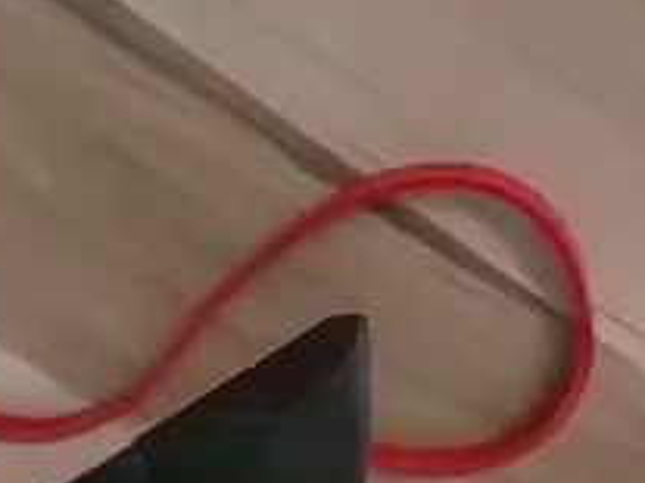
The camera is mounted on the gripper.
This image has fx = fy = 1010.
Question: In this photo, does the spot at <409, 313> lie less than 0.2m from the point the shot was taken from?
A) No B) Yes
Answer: B

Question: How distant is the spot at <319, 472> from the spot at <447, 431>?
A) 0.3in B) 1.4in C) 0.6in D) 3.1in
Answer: B

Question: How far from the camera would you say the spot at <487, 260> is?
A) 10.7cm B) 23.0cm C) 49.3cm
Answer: A

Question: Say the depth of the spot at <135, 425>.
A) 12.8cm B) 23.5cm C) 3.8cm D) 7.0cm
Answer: A

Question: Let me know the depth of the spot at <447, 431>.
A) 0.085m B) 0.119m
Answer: B

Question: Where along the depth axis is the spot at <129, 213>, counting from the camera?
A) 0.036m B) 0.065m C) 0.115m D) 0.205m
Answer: C

